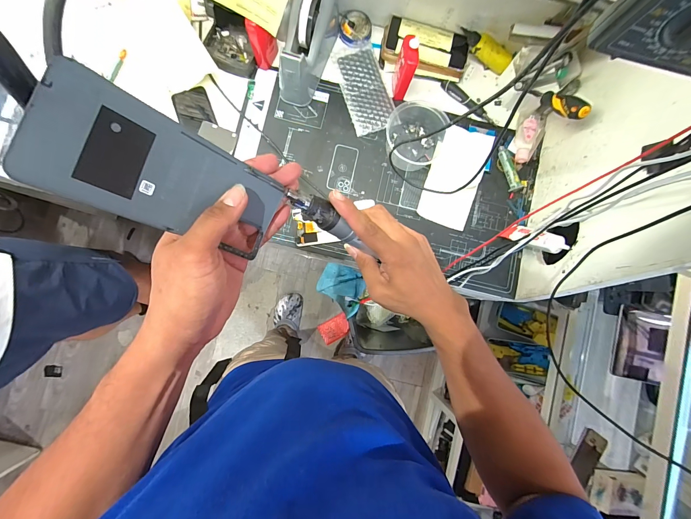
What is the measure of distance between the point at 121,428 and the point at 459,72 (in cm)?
73.1

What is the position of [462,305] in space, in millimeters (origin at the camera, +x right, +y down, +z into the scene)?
(131, 51, 341)

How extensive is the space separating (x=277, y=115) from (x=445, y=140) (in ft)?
1.09

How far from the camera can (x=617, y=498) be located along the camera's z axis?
0.73 meters

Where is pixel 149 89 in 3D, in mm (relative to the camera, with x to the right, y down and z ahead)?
(-361, -313, 561)

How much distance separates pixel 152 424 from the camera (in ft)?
0.80

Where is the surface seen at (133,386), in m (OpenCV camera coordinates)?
(-0.156, 0.094, 0.225)

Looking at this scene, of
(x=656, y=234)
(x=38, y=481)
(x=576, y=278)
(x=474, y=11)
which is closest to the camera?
(x=38, y=481)

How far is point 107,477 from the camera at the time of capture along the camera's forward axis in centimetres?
23.0

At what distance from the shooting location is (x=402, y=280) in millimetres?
310

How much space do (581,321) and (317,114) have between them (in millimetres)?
1150

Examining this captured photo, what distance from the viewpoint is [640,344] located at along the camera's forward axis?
66.21 inches

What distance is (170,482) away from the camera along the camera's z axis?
0.20 m

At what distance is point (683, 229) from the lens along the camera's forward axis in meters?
0.33

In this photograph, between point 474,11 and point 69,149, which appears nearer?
point 69,149

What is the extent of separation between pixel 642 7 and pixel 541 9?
455 millimetres

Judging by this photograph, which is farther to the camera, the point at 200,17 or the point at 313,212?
the point at 200,17

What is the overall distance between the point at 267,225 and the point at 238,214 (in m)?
0.04

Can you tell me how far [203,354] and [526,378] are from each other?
3.954 feet

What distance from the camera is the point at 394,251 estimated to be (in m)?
0.30

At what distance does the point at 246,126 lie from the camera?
0.58 metres

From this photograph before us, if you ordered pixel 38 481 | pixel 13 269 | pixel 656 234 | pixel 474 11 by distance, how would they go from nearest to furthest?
pixel 38 481, pixel 656 234, pixel 13 269, pixel 474 11
